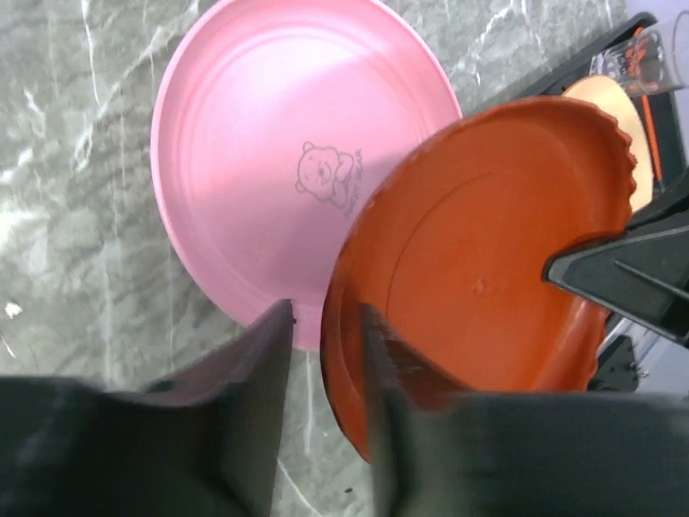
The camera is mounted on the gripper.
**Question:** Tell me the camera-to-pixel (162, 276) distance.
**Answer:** 8.3 inches

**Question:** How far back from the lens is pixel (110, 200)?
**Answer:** 7.7 inches

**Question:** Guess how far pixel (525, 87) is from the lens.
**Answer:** 14.0 inches

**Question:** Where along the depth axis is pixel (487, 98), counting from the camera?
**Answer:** 13.0 inches

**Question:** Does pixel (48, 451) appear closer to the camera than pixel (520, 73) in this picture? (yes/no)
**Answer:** Yes

